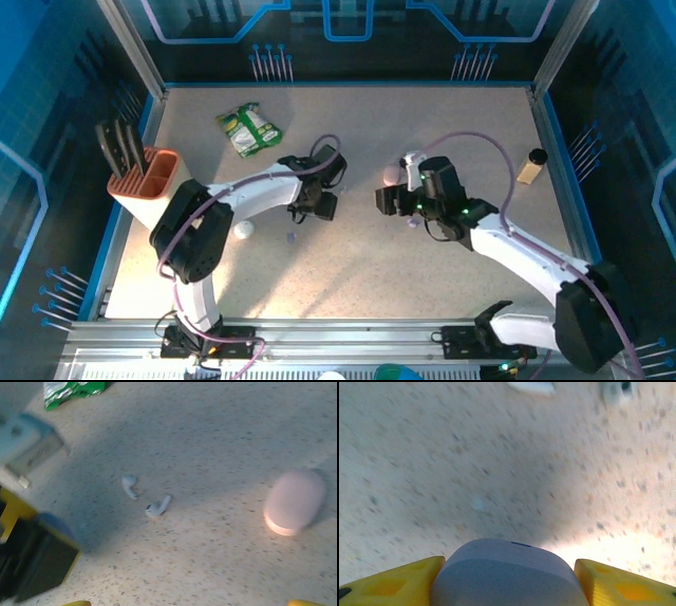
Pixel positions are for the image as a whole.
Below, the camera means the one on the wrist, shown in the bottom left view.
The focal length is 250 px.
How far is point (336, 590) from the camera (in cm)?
19.6
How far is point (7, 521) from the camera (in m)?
0.170
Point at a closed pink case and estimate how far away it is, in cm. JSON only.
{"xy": [293, 501], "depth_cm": 20.8}
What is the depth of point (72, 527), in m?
0.298
